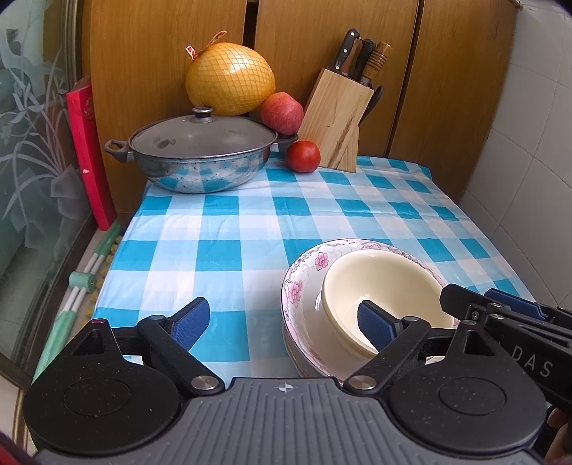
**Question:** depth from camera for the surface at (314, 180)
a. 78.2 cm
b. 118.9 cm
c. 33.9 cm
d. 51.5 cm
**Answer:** d

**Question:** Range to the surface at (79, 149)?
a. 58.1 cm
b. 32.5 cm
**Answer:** a

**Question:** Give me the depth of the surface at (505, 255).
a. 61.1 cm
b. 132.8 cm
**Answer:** a

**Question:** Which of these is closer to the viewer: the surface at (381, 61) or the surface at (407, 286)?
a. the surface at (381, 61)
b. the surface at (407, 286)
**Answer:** b

